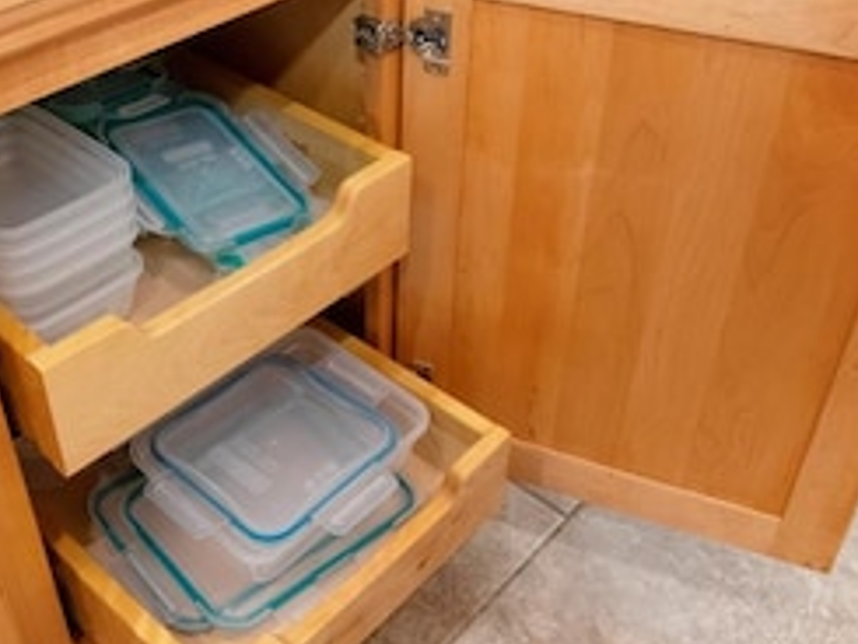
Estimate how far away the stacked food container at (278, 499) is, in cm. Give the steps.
Opposite edges: (133, 591), (398, 381)
True span ≈ 30.7 cm
Span in pixels = √((398 − 133)² + (591 − 381)²) = 338 px
Focal length ≈ 990 px
Distance from the camera = focal length × true span ÷ span in pixels = 990 × 30.7 ÷ 338 = 89.9 cm
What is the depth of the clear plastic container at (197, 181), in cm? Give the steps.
Opposite edges: (139, 115), (273, 246)
True span ≈ 17.7 cm
Span in pixels = √((273 − 139)² + (246 − 115)²) = 187 px
Distance from the camera = focal length × true span ÷ span in pixels = 990 × 17.7 ÷ 187 = 93.7 cm
